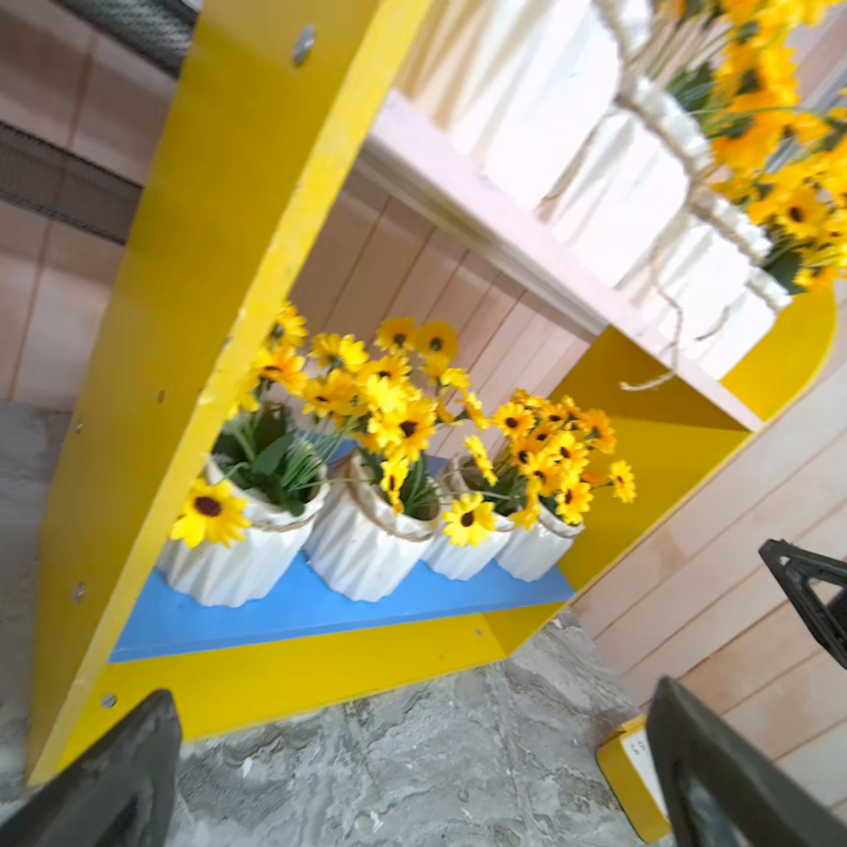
Left/right offset of the sunflower pot at (211, 572) with respect to the end effector? I need it in centimetres. Reply in plain English.
Answer: Compared with the fingertips, the sunflower pot at (211, 572) sits off to the side by 11.6cm to the left.
Where is the blue board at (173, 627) left-right relative to the gripper fingers, and how far? I need it in centimetres. Reply in plain English.
Answer: For the fingers to line up with the blue board, the hand should shift 13.4cm to the left.
How far in front of the end effector tip, along its axis, is the sunflower pot at (211, 572)? I need it in centimetres. Reply in plain English.
Answer: Projected onto the approach axis, the distance from the fingertips to the sunflower pot at (211, 572) comes to 14.7cm.
How far does the arm still need to advance before the fingertips are even with the blue board? I need it in centimetres. Reply in plain English.
Answer: Projected onto the approach axis, the distance from the fingertips to the blue board comes to 12.9cm.
